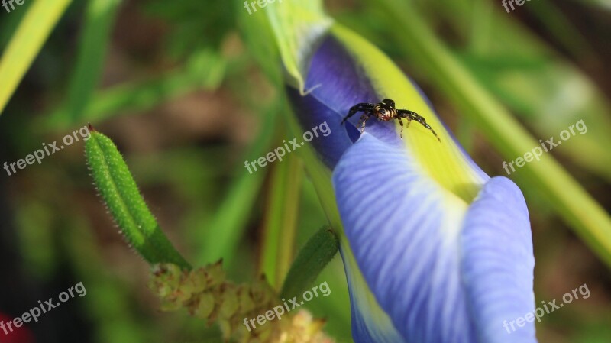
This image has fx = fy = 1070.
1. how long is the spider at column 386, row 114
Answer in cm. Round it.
1
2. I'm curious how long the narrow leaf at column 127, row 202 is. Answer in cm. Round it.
2
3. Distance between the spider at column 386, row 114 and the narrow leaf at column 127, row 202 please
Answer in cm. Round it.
3
